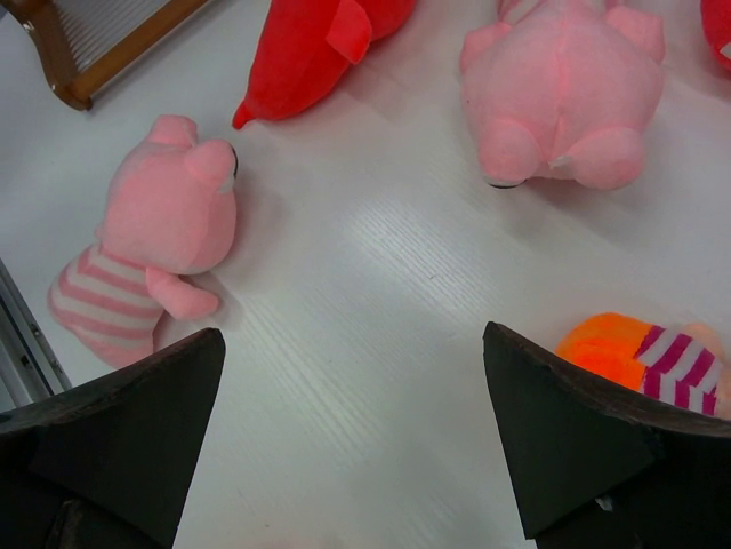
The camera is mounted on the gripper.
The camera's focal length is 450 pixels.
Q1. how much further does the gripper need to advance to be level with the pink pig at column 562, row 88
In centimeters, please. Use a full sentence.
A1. Measured along the approach axis, the fingertips are short of the pink pig at column 562, row 88 by 14.6 centimeters.

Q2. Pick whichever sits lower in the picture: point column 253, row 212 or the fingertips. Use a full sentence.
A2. In the picture, the fingertips appear lower than point column 253, row 212.

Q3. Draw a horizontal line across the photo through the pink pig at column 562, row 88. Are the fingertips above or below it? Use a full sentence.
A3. In the photo, the fingertips are below the pink pig at column 562, row 88.

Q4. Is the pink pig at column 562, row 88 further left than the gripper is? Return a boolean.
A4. false

